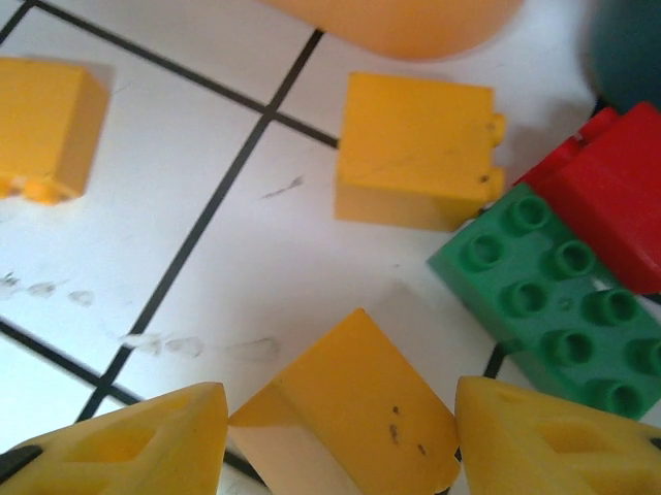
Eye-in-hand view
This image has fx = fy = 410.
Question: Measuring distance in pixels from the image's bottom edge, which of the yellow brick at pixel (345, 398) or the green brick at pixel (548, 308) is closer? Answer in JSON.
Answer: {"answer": "the yellow brick"}

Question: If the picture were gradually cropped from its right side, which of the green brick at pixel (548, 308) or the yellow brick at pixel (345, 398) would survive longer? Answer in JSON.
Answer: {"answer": "the yellow brick"}

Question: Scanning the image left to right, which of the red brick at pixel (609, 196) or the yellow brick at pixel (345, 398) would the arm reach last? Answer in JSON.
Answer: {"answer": "the red brick"}

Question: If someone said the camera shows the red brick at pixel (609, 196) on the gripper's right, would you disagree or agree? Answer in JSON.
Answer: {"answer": "agree"}

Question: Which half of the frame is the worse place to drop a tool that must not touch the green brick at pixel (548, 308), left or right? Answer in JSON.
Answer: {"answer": "right"}

